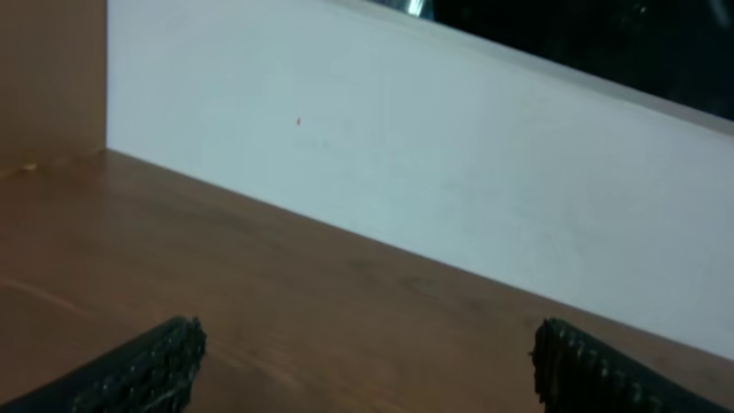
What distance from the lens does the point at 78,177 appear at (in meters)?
0.582

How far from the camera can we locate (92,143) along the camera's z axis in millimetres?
661

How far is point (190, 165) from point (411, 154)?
40.5 cm

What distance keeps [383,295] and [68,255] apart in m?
0.401

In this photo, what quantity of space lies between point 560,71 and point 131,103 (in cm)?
71.9

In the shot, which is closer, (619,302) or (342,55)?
(342,55)

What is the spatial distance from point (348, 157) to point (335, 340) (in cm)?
31.6

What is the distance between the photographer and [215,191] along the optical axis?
2.211 ft

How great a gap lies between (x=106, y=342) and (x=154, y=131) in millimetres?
438

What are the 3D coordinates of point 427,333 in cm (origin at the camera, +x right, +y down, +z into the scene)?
(7.8, 17.1, 50.5)

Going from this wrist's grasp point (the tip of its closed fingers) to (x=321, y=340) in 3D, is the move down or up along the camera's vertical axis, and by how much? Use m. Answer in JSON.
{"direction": "down", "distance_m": 0.123}

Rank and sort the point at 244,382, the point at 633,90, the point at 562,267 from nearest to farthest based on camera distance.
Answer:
the point at 244,382 → the point at 633,90 → the point at 562,267

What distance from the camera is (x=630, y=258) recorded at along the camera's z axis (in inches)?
25.63

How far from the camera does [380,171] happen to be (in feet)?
2.125

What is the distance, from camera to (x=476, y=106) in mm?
589

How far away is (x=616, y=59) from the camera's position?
0.560m

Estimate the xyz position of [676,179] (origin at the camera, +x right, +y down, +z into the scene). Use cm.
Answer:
(49.2, -4.4, 59.3)

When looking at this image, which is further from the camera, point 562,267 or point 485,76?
point 562,267

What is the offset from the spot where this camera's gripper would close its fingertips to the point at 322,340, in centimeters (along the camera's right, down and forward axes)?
(-5.5, 12.3, 34.3)

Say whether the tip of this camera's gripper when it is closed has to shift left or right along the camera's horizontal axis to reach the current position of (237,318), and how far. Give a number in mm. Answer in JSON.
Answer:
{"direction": "left", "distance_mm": 151}

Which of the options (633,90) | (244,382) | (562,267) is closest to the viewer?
(244,382)

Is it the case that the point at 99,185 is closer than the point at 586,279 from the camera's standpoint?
Yes

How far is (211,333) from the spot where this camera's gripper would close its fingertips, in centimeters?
36.3

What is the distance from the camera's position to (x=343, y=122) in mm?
624

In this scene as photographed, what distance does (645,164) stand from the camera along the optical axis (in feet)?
1.934

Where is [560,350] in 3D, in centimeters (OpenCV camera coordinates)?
(4.6, 3.4, 8.9)

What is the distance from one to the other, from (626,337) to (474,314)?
31.2cm
